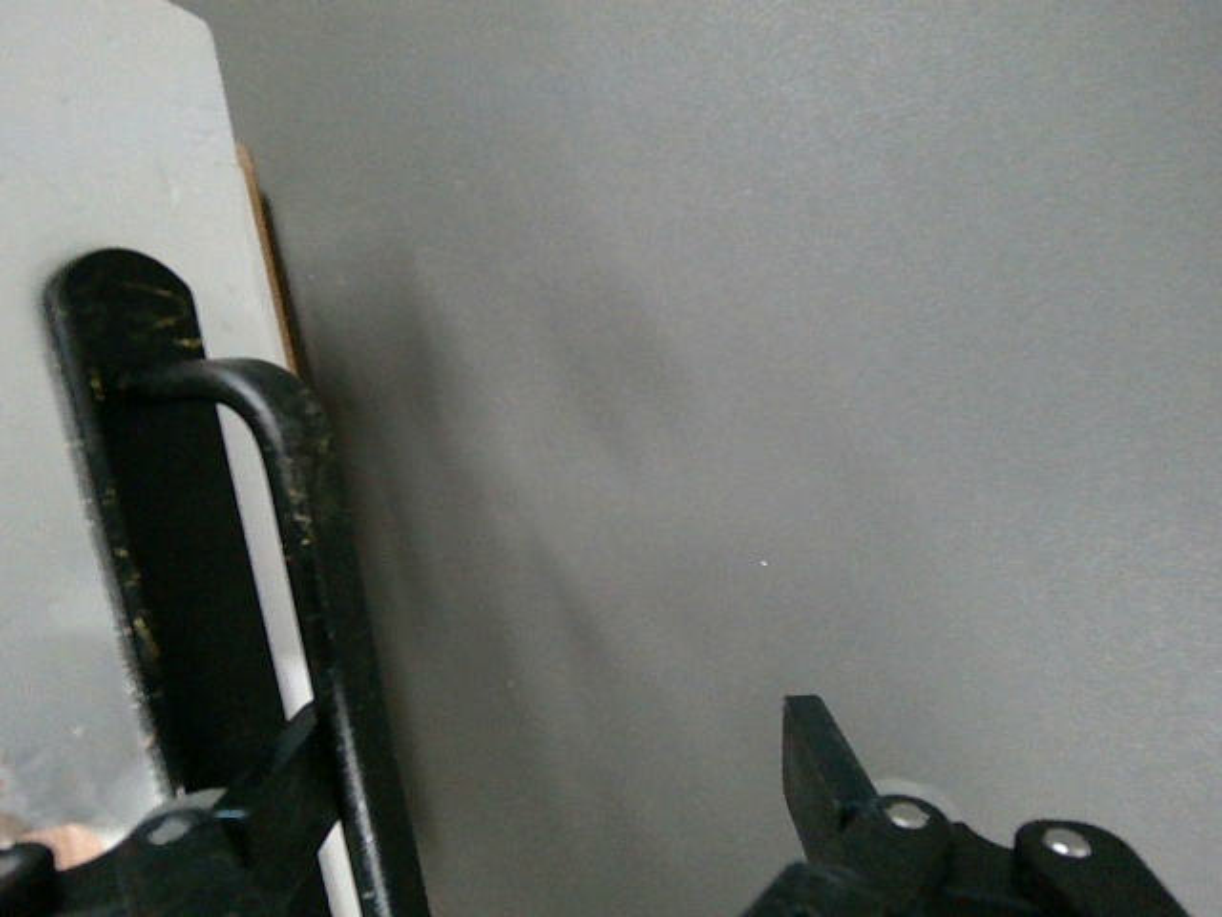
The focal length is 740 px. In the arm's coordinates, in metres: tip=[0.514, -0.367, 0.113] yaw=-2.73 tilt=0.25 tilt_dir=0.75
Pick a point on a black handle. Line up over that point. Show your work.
Black handle: at (308, 610)
Spot straight below the gripper: (665, 576)
Error right in the image ≈ -0.032 m
Error up in the image ≈ 0.046 m (measured parallel to the ground, though from here the point appears below the landing spot)
Image right, in the arm's axes = (cos(yaw), sin(yaw)) = (cos(-2.73), sin(-2.73)) = (-0.916, -0.400)
Image up, in the arm's axes = (-sin(yaw), cos(yaw)) = (0.400, -0.916)
Move = error right × image right + error up × image up = -0.032 × (-0.916, -0.400) + 0.046 × (0.400, -0.916) = (0.048, -0.029) m
Target = tip + move = (0.514, -0.367) + (0.048, -0.029) = (0.562, -0.396) m
Distance to move = √(0.048² + (-0.029)²) = 0.056 m
Lined up before the move (within 0.02 m)? 0.056 ≥ 0.02, so no
